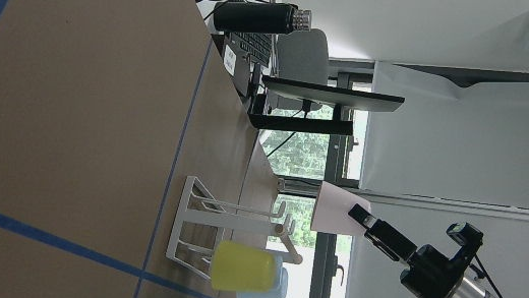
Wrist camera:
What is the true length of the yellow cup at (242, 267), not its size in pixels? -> about 9.5 cm
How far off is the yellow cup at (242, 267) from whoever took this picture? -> about 69.4 cm
